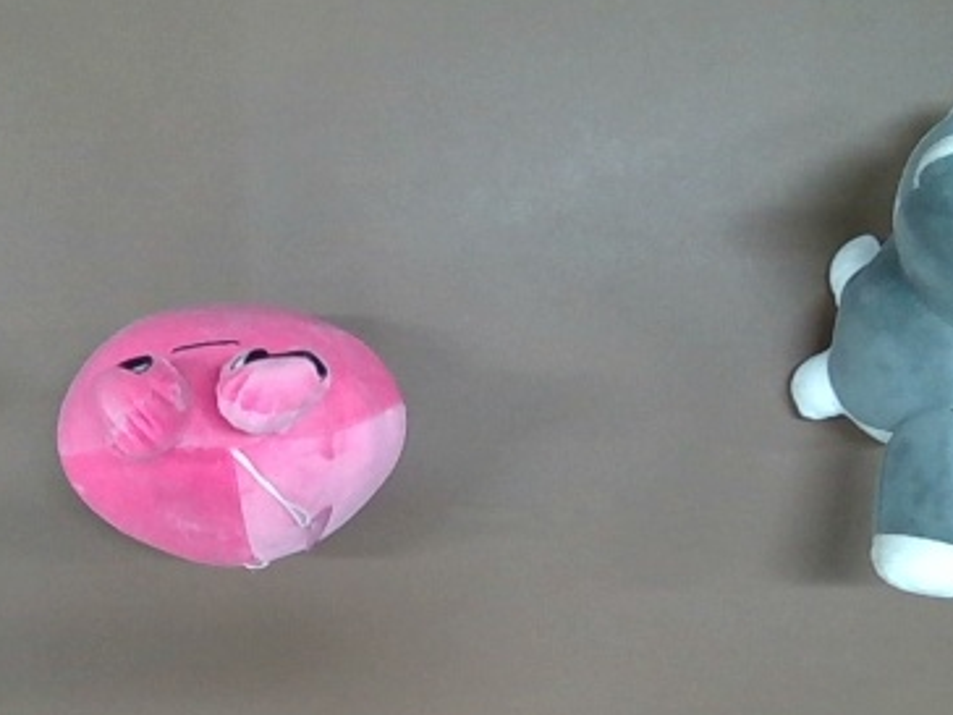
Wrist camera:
**Question:** A person stands in front of the camera, facing it. Which of their hands, right or left, is farther from the pink toy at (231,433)? Answer in JSON.
**Answer:** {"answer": "left"}

**Question:** If a hand at the photo's centre reaches for the pink toy, does it go right or left? Answer in JSON.
**Answer:** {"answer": "left"}

